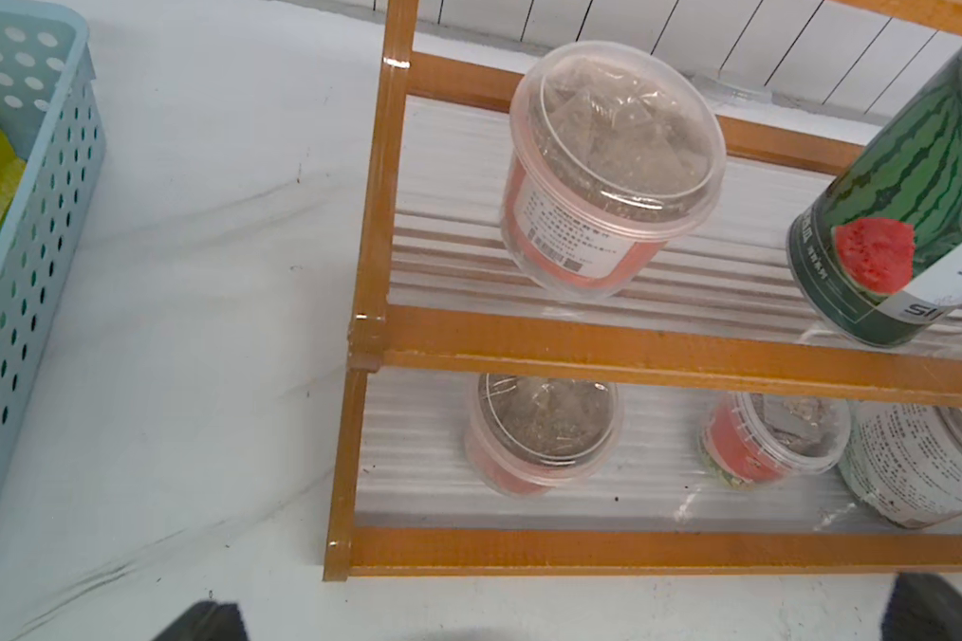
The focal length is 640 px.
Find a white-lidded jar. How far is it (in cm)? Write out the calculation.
Position in the image: (614, 128)
Endpoints: (513, 165), (722, 181)
Span in the image = √((722 − 513)² + (181 − 165)²) = 210 px
Actual span ≈ 7.3 cm
Depth = focal length × actual span / span in the image = 640 × 7.3 / 210 = 22.2 cm
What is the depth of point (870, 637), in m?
0.383
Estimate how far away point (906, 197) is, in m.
0.241
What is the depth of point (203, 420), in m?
0.335
